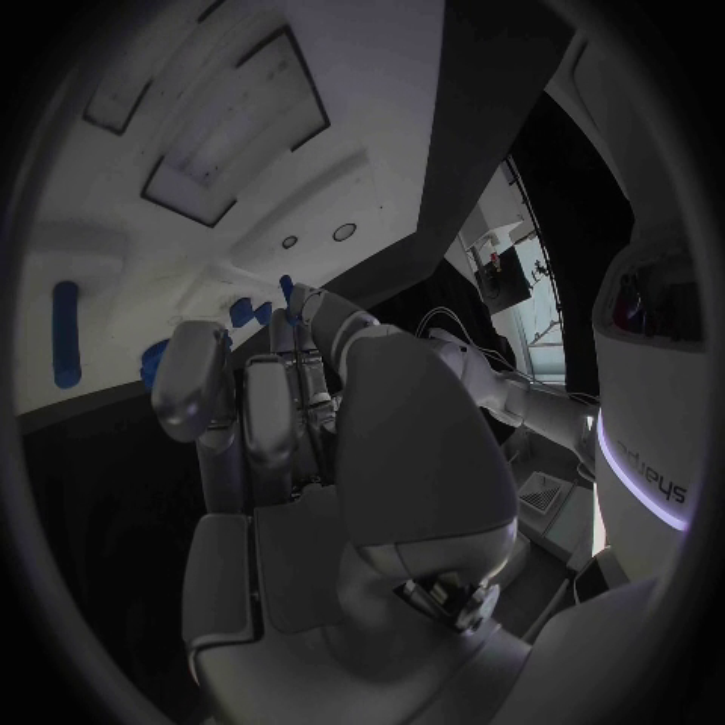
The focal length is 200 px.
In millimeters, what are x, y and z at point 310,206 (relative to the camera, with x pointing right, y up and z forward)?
(-31, 84, 118)

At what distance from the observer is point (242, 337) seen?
0.297 m

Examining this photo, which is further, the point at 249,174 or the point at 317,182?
the point at 317,182

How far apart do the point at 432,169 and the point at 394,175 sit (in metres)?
0.042

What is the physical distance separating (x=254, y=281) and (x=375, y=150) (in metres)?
0.134

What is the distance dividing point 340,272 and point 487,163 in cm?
21.0

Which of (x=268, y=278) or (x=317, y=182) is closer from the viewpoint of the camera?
(x=317, y=182)

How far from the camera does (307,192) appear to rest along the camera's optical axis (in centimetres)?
10.6

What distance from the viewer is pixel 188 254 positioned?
96 millimetres

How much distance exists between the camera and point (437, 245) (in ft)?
1.152

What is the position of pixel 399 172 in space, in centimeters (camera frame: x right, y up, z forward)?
(3.2, 11.6, 12.8)

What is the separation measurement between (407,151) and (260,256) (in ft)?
0.408

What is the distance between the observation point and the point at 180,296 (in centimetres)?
12.1

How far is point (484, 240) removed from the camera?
1306 millimetres

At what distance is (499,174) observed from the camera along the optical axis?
1116mm

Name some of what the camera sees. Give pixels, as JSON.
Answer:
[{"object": "small blue peg", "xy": [286, 286]}, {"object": "long blue cylinder", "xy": [64, 331]}, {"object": "board", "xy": [182, 136]}]

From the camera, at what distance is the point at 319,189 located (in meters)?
0.109

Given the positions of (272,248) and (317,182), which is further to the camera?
(272,248)
